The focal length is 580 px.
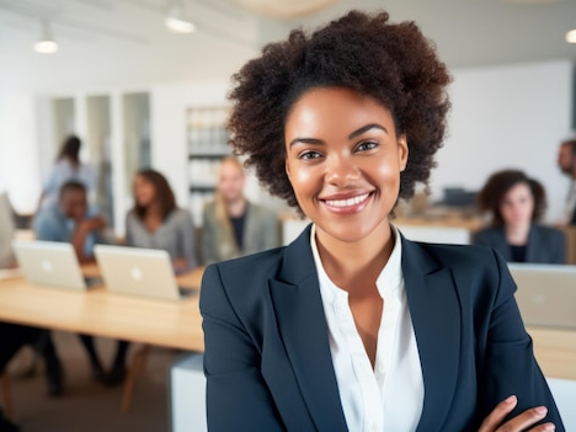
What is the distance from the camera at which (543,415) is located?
111 centimetres

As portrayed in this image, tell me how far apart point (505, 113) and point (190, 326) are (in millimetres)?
4858

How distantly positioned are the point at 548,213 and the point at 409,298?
5573 millimetres

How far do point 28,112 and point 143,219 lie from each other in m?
4.78

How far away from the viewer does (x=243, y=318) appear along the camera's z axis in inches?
45.6

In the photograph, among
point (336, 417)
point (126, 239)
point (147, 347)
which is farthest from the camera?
point (126, 239)

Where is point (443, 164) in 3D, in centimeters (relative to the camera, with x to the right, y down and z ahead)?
(169, -56, 635)

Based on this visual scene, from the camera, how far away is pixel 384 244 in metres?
1.21

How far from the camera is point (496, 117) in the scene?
19.8 ft

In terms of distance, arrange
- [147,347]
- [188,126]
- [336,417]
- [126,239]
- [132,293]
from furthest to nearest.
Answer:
[188,126] → [126,239] → [147,347] → [132,293] → [336,417]

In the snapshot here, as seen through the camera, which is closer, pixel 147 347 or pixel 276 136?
pixel 276 136

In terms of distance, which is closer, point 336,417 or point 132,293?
point 336,417

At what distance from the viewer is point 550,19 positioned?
5781mm

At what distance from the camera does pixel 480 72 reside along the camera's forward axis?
6.03 m

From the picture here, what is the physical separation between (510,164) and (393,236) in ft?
17.4

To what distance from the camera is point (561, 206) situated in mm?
6009

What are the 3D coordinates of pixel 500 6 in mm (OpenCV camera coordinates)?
(2133, -2106, 5890)

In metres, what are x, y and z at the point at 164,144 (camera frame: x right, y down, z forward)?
(-1.43, -0.83, 6.60)

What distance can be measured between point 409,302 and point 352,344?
0.14 metres

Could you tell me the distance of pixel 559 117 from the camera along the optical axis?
586cm

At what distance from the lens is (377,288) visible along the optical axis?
1.19 m

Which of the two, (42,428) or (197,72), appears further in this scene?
(197,72)

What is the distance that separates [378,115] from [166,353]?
3.31 metres
